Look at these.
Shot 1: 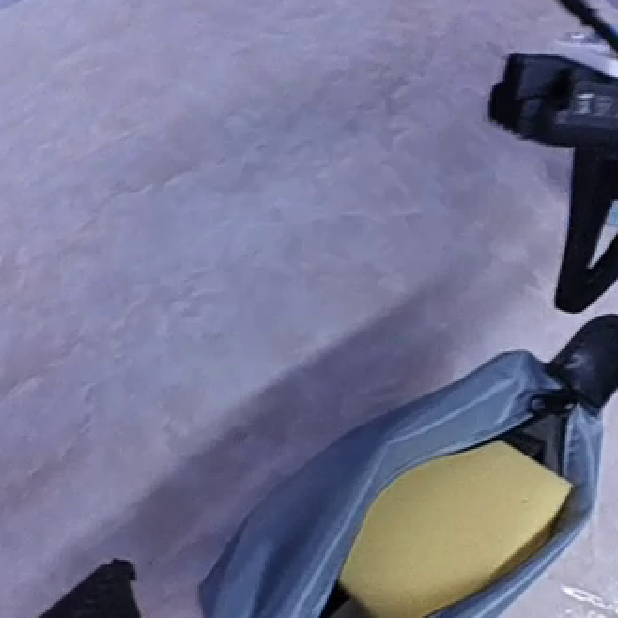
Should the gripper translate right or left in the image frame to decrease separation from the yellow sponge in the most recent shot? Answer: right
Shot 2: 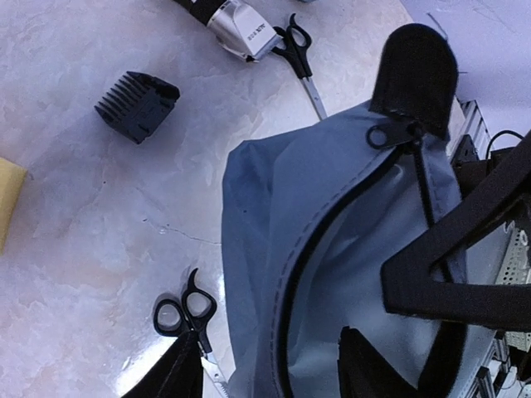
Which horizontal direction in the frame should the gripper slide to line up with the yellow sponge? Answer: left
